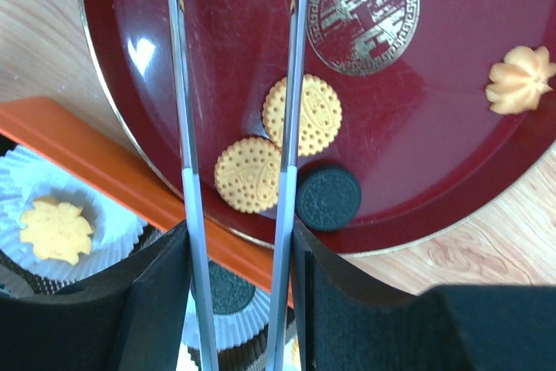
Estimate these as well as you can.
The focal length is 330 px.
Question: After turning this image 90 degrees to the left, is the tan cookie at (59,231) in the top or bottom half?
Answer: bottom

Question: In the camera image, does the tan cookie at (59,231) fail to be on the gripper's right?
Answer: yes

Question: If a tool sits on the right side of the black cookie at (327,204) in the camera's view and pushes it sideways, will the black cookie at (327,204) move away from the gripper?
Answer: no

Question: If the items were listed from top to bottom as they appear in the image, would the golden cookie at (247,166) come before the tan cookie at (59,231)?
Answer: yes

